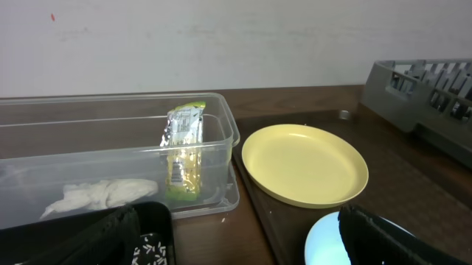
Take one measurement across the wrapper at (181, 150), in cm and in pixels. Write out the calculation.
True size ≈ 12.6 cm
Opposite edges: (178, 200), (184, 105)
Apparent size = √((184 - 178)² + (200 - 105)²) = 95 px
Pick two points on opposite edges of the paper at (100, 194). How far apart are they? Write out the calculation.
True size ≈ 10.3 cm
Opposite edges: (54, 202), (157, 185)
Apparent size = √((157 - 54)² + (202 - 185)²) = 104 px
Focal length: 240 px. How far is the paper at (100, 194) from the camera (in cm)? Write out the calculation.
Depth = focal length · true size / apparent size = 240 · 10.3 / 104 = 23.8 cm
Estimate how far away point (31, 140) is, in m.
0.326
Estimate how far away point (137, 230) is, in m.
0.095
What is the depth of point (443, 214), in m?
0.307
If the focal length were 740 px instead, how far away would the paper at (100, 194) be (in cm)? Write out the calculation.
Depth = focal length · true size / apparent size = 740 · 10.3 / 104 = 73.3 cm
